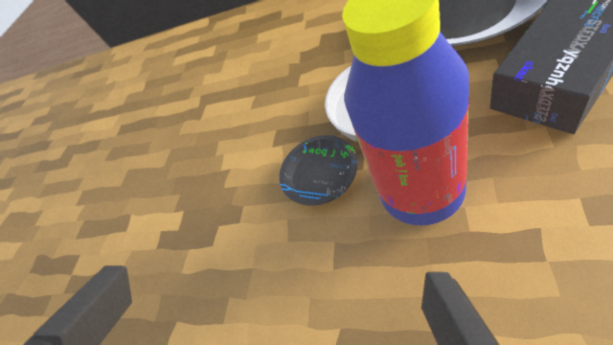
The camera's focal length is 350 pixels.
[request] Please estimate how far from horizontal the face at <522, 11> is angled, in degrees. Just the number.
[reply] 31
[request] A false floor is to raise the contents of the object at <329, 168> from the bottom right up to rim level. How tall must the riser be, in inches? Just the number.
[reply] 0.3
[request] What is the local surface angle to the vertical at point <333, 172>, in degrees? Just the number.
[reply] 90
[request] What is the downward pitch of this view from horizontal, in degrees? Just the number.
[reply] 51
